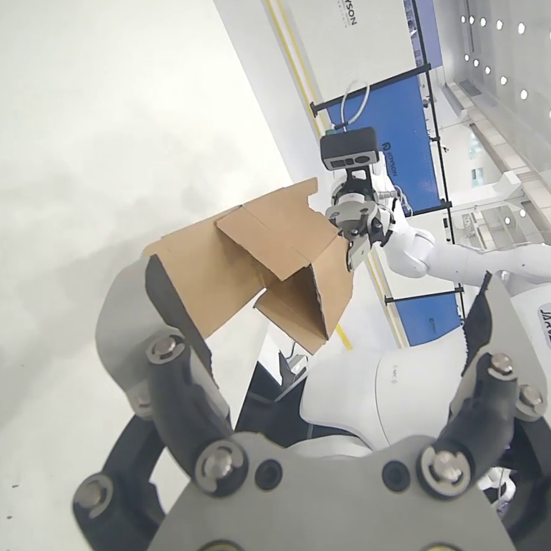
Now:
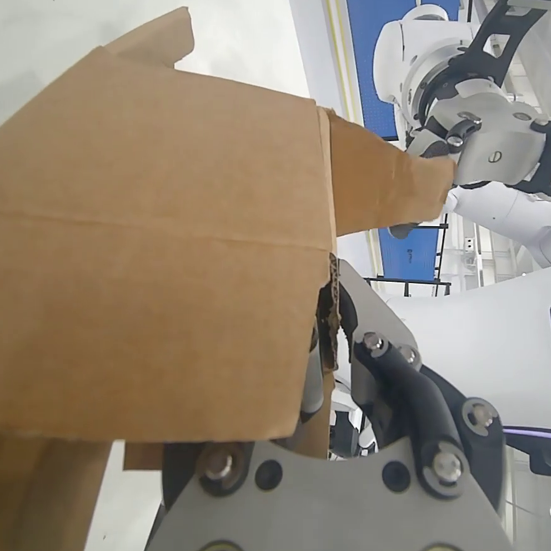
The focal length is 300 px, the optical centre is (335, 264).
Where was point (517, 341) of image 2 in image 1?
hidden
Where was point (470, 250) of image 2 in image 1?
hidden
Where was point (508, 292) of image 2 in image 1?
hidden
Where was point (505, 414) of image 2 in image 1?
hidden
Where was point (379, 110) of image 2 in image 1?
hidden
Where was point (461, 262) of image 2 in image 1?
hidden
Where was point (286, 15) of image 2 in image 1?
[277, 155]
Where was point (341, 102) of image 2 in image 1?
hidden
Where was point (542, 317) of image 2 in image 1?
hidden
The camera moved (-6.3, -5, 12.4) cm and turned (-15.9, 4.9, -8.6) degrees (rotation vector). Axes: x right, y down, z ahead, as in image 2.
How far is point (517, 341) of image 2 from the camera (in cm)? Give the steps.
Match in image 1: hidden, so can't triangulate
Depth: about 39.4 cm
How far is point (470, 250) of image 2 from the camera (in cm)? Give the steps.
Match in image 1: hidden, so can't triangulate
Depth: about 486.2 cm
